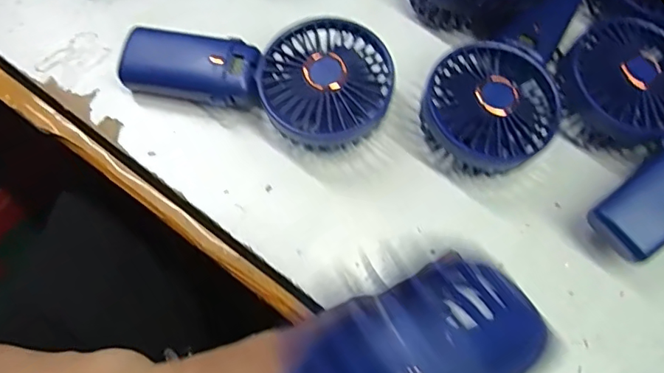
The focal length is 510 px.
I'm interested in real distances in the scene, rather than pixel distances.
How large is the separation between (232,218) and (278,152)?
2.21 inches

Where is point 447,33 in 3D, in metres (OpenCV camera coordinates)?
(0.087, -0.115, 0.387)

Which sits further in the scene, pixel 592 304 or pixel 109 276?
pixel 109 276

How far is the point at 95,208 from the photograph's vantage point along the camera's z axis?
53.8cm

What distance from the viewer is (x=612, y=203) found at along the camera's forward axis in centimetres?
31.5

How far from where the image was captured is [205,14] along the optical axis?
39.6cm

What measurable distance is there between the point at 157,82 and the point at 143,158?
0.171ft

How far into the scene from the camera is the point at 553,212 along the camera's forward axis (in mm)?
351

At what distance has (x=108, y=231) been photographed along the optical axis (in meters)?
0.550

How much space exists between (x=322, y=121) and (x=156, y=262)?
0.343m

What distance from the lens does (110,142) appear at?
0.357 meters

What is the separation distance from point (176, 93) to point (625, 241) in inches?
12.07

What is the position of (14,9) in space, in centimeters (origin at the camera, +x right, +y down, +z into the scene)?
(-23.7, -13.2, 38.4)

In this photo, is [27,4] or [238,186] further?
[27,4]

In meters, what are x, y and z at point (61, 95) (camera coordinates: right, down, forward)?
(-0.191, -0.064, 0.363)

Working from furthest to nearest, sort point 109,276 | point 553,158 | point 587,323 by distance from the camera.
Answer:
point 109,276
point 553,158
point 587,323

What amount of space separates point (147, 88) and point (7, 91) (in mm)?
121

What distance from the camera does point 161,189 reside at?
350 millimetres

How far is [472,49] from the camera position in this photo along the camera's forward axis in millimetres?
347

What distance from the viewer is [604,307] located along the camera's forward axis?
1.086 ft

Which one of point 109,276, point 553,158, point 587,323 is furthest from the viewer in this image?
point 109,276

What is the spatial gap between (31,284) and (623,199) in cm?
53.6
